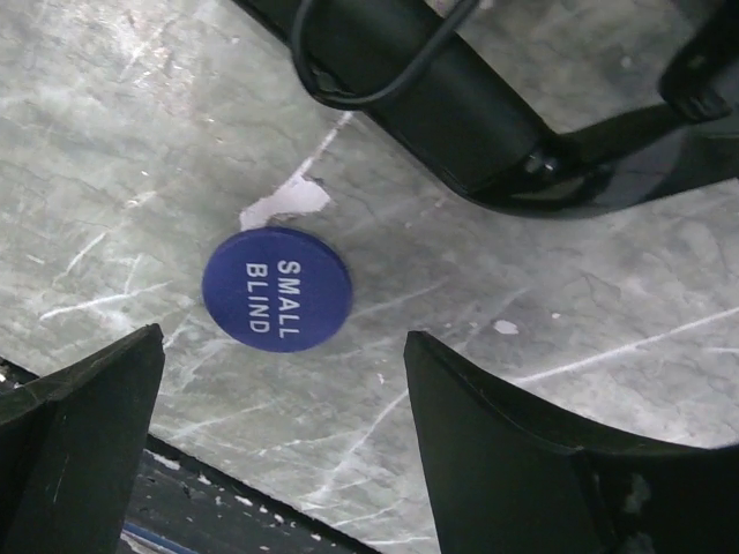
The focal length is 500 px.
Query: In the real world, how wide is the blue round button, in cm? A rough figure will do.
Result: 5 cm
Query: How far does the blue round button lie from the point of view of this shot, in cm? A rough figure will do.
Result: 16 cm
